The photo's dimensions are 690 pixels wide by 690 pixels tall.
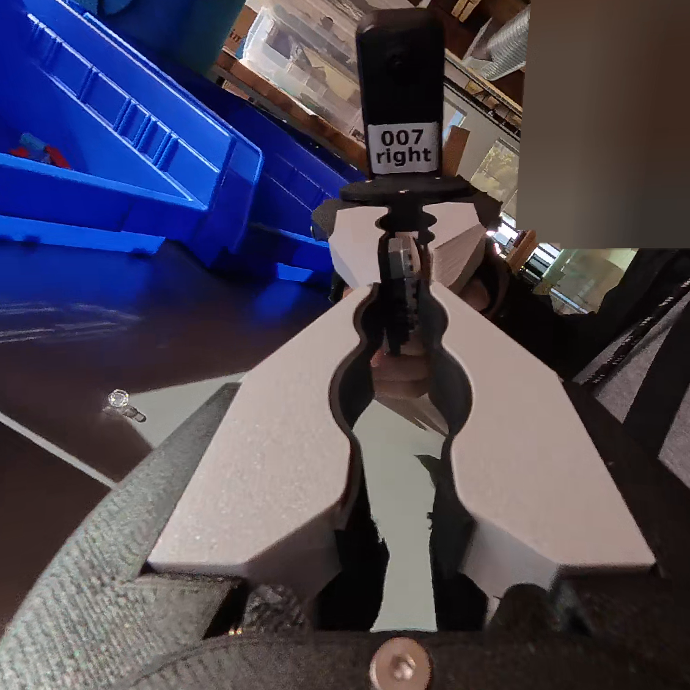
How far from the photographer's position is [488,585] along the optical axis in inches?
2.79

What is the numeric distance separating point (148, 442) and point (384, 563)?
119 mm

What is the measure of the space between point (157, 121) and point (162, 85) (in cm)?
2.5

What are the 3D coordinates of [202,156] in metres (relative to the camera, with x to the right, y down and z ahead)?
(-0.096, -0.133, 0.358)

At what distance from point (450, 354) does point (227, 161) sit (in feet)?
0.983

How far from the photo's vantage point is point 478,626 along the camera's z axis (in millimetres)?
207

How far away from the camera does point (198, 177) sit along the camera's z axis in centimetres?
35.8

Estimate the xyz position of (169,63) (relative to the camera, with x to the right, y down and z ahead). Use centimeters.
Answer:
(-18.5, -30.6, 55.7)

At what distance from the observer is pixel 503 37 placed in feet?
15.302

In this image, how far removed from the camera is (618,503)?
0.068 metres

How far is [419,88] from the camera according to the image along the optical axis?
0.254 m

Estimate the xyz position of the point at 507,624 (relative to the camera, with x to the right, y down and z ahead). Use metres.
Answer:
(0.019, 0.032, 0.056)

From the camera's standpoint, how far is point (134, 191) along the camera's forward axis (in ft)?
1.003

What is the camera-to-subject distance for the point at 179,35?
56.3 centimetres

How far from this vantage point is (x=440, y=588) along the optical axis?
236 millimetres
